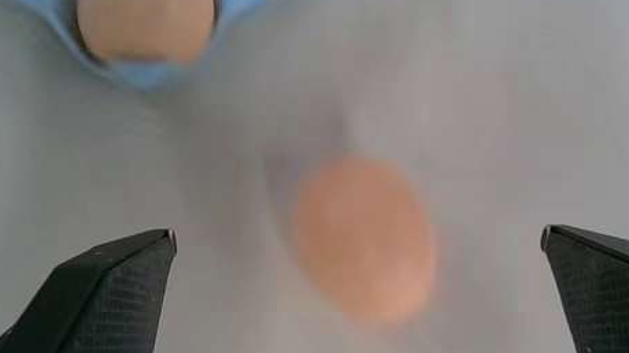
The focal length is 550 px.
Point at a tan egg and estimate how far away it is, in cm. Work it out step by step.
Position in the image: (145, 4)
Opposite edges: (79, 1), (214, 8)
Apparent size = √((214 − 79)² + (8 − 1)²) = 135 px
Real size ≈ 4.1 cm
Distance from the camera = focal length × real size / apparent size = 550 × 4.1 / 135 = 16.7 cm
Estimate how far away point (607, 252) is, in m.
0.082
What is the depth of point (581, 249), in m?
0.090
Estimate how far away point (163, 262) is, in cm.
9.8
